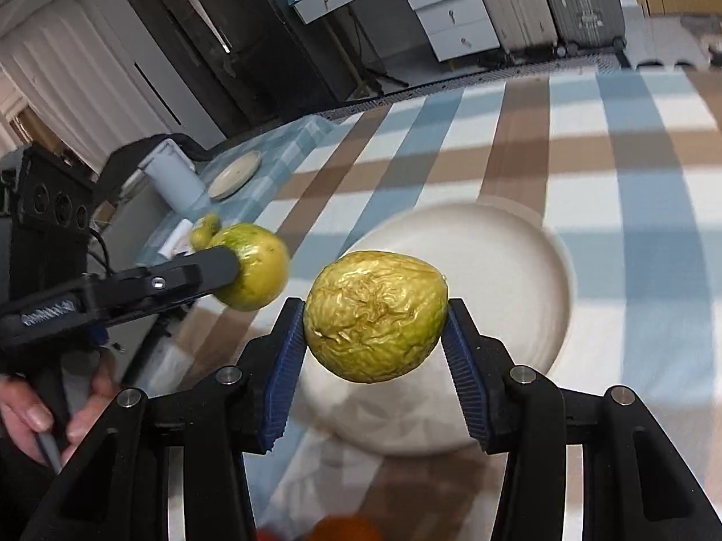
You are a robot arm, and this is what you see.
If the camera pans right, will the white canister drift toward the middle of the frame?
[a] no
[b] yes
a
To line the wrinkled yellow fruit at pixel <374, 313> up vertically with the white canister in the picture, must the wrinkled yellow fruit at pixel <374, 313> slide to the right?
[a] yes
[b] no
b
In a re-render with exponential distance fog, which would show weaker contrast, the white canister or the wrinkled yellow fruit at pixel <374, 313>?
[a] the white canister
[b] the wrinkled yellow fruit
a
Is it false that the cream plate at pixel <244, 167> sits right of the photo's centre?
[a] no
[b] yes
b
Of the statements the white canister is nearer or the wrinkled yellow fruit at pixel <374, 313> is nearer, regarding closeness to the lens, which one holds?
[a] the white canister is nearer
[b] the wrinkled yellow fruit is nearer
b
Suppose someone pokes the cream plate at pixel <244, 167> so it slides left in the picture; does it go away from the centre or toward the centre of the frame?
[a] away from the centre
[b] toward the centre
a
